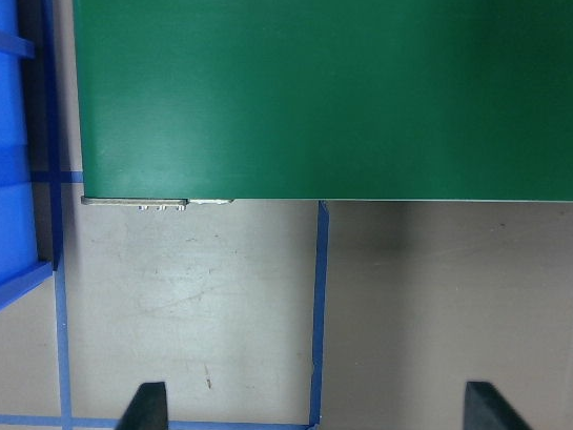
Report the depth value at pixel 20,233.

about 41.2 centimeters

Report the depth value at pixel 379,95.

about 35.6 centimeters

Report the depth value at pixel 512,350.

about 46.0 centimeters

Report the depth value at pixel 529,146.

about 36.2 centimeters

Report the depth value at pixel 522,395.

about 46.8 centimeters

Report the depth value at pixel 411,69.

about 35.4 centimeters

